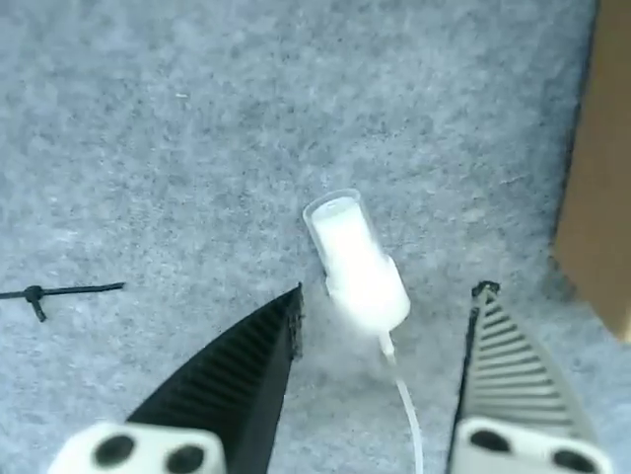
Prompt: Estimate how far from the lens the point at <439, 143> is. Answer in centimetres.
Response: 12.4 cm.

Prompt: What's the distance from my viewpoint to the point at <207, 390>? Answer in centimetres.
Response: 9.3 cm.

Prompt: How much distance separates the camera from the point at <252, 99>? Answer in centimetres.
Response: 12.0 cm.

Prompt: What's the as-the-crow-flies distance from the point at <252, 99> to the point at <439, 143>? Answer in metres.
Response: 0.053 m.

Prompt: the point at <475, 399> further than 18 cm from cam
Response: No.

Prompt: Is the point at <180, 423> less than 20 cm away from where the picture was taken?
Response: Yes.

